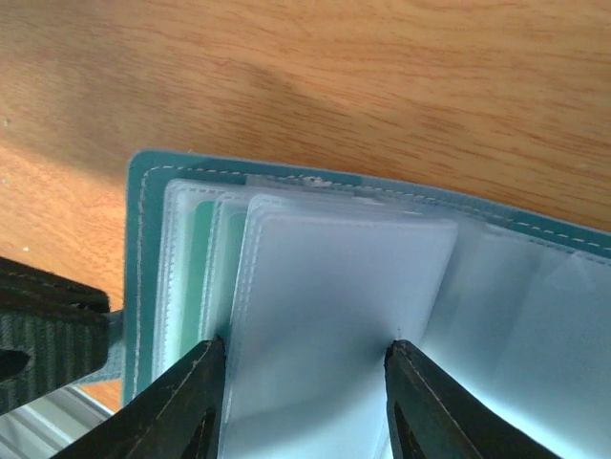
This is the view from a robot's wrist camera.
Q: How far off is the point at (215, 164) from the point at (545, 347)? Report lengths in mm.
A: around 97 millimeters
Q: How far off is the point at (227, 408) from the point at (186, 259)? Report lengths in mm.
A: around 39 millimeters
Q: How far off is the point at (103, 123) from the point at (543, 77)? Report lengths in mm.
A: around 149 millimeters
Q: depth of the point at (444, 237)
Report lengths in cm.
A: around 9.5 centimeters
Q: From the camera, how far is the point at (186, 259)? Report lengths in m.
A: around 0.084 meters
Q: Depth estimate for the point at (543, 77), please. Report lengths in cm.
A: around 9.0 centimeters
